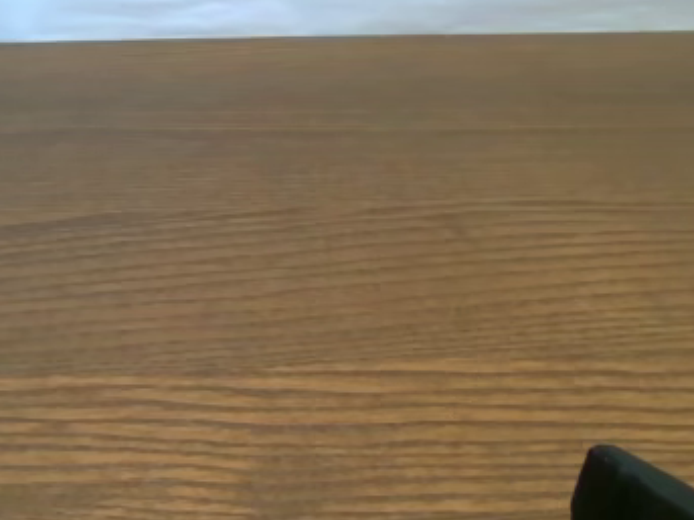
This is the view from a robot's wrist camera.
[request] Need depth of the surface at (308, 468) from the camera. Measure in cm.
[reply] 25.9 centimeters
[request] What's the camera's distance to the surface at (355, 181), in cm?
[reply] 42.2 centimeters
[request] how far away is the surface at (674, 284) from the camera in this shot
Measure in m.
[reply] 0.370 meters
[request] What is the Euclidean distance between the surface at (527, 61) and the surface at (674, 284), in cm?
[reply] 28.0 centimeters
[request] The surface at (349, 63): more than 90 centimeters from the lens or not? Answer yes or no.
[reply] No
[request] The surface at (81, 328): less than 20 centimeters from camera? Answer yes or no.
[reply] No
